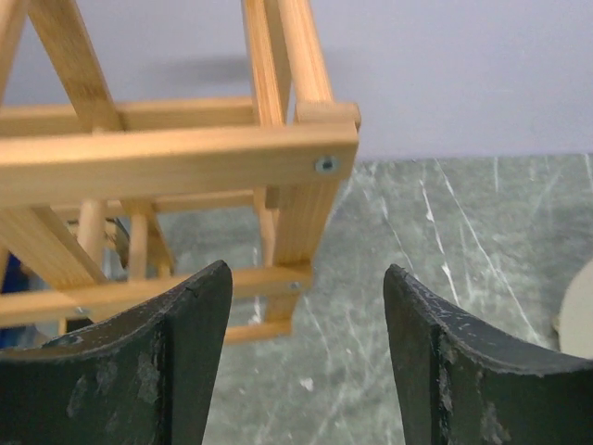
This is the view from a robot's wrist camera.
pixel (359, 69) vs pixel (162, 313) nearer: pixel (162, 313)
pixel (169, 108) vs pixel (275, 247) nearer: pixel (275, 247)
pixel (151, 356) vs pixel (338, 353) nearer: pixel (151, 356)
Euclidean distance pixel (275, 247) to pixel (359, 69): 11.8 inches
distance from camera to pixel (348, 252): 18.4 inches
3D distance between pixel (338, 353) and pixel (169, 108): 11.2 inches
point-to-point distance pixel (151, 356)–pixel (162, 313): 0.6 inches
